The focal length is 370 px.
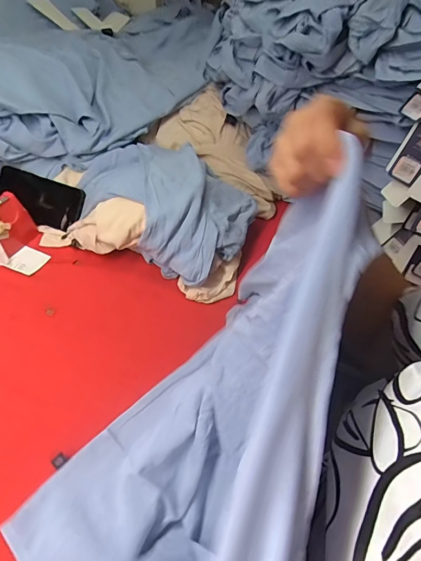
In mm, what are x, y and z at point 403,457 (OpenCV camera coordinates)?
(120, 110, 228)

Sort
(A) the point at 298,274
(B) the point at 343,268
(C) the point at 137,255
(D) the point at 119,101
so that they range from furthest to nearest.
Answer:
(D) the point at 119,101 > (C) the point at 137,255 > (A) the point at 298,274 > (B) the point at 343,268

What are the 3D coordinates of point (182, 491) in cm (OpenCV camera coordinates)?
(-3.3, 25.1, 43.5)

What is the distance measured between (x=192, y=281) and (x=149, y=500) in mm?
296

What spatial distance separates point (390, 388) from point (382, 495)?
68 mm

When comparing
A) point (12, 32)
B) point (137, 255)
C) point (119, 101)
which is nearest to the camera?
point (137, 255)

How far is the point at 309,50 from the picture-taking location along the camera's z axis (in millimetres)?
550

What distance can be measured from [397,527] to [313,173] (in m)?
0.228

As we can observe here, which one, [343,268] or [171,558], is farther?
[171,558]

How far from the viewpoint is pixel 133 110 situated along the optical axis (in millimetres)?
719

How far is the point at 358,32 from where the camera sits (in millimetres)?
525

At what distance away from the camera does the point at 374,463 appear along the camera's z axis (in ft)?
0.783

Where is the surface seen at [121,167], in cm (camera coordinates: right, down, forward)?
(-15.9, -20.2, 65.4)

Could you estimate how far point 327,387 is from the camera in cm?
21.7

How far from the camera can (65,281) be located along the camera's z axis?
0.598m

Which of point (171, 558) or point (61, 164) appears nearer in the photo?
point (171, 558)

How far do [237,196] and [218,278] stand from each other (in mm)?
164

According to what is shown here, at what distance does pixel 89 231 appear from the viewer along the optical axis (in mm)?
590

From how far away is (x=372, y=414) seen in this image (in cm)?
25.8

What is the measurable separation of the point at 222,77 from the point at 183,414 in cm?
61.9

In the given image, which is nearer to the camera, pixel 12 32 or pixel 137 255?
pixel 137 255

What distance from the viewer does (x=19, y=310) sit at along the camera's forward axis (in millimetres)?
556

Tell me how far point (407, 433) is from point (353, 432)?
0.038 metres
